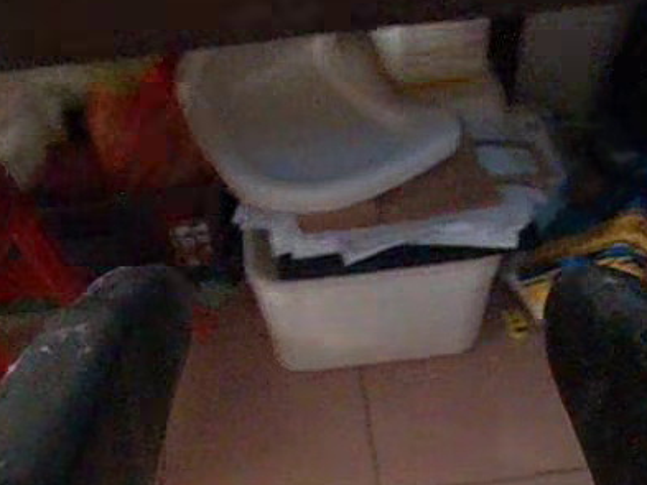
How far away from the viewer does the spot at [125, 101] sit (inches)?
approximately 35.9 inches
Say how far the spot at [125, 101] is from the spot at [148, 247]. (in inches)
approximately 8.7 inches
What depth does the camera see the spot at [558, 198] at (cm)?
approximately 89.0 centimeters
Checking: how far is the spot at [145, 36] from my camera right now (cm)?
approximately 36.6 centimeters
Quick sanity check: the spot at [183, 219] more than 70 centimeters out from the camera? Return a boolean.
true
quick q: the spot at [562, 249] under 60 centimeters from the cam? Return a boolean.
false
